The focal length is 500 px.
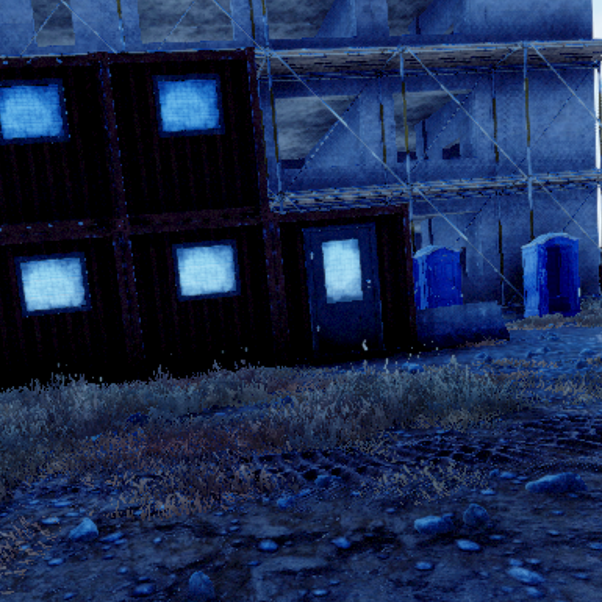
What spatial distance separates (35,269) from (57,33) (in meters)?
16.0

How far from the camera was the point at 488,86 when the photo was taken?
19.2m

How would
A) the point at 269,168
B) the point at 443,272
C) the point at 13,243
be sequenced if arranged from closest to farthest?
1. the point at 13,243
2. the point at 443,272
3. the point at 269,168

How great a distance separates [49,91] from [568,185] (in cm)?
1757

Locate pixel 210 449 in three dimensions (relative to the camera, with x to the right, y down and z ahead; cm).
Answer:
(-67, 110, 352)

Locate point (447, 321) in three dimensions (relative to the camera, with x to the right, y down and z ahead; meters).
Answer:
(2.69, 0.47, 9.90)

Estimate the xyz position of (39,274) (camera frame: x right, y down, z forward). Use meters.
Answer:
(-4.15, -0.40, 7.58)

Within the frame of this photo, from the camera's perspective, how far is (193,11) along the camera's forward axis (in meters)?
19.7

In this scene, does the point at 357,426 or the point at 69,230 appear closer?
the point at 357,426

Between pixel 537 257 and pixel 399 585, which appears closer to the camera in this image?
pixel 399 585

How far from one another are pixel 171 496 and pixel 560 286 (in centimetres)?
1677

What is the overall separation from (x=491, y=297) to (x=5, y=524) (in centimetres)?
1849

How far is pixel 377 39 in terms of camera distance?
59.4ft

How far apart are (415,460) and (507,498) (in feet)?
2.25

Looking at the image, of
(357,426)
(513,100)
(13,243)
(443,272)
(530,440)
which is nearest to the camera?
(530,440)

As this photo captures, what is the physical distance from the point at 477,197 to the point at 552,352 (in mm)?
12128

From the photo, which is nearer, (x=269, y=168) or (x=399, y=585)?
(x=399, y=585)

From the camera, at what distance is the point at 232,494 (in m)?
2.59

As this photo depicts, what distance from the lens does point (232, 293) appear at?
27.5ft

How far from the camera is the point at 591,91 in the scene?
2024 centimetres

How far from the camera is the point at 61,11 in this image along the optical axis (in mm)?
18223

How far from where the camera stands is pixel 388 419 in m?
4.08

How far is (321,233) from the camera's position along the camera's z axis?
29.1 ft
